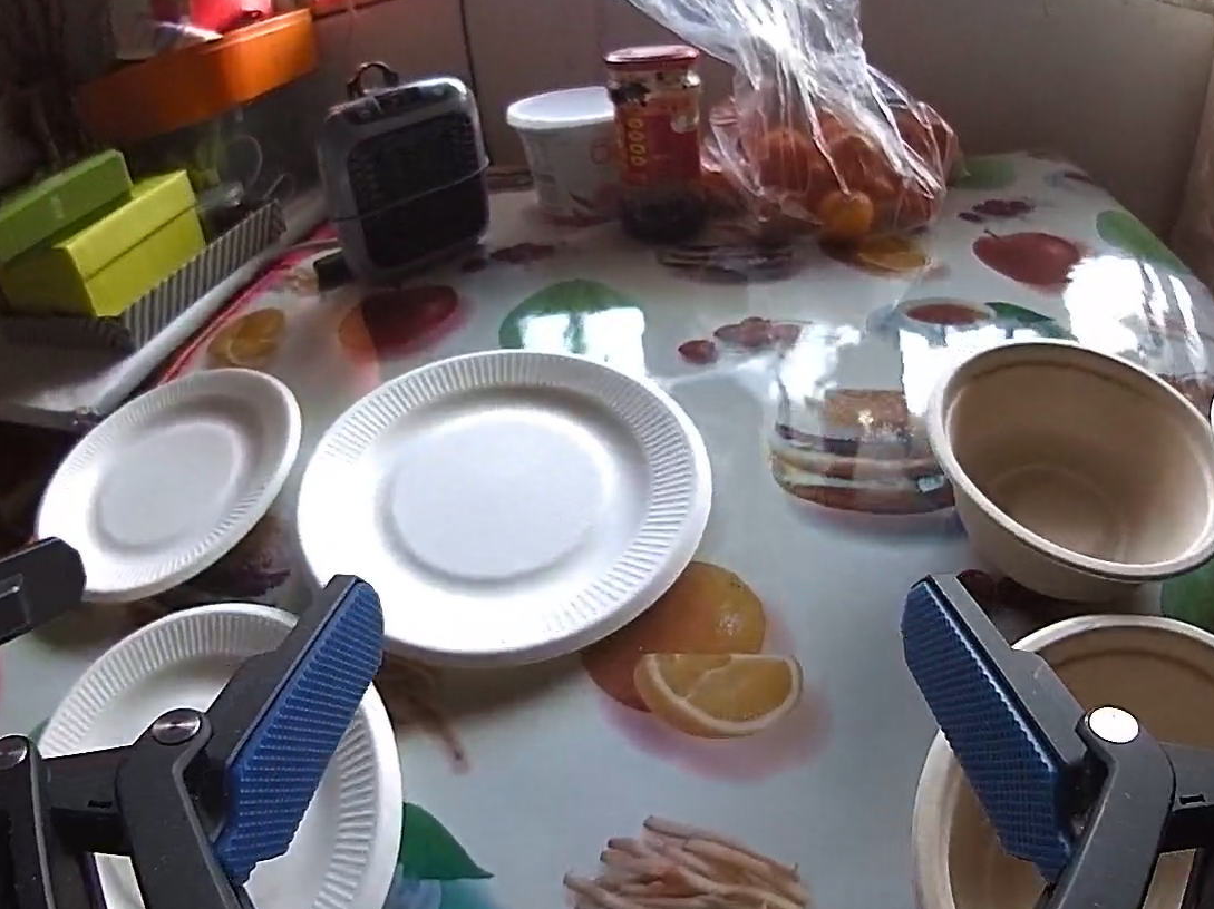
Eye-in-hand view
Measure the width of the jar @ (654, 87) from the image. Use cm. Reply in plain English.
A gripper closing on the jar @ (654, 87) needs an opening of about 5.4 cm.

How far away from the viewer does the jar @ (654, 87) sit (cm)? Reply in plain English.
From the viewpoint of this photo, the jar @ (654, 87) is 41.9 cm away.

